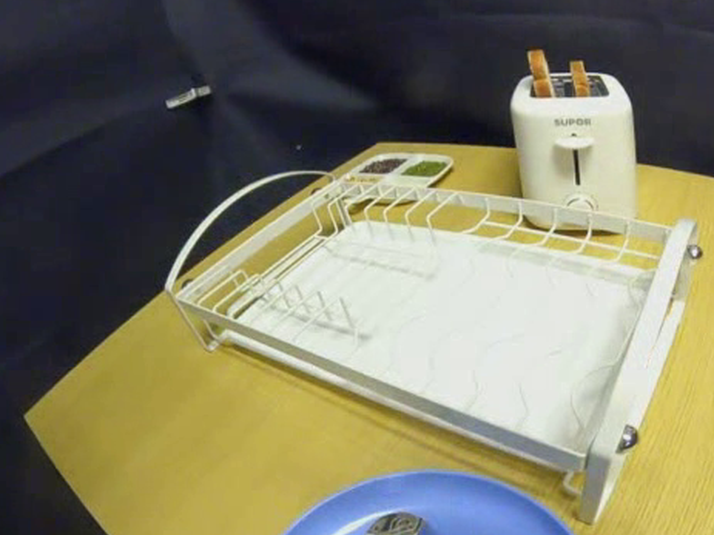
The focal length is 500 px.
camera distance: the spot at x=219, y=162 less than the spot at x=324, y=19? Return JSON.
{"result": false}
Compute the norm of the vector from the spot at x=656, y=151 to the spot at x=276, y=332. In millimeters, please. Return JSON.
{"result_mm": 628}
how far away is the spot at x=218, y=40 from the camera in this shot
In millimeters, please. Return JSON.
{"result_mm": 920}
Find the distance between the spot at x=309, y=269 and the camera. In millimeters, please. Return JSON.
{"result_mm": 564}
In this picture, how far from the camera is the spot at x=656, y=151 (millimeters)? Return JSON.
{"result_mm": 666}
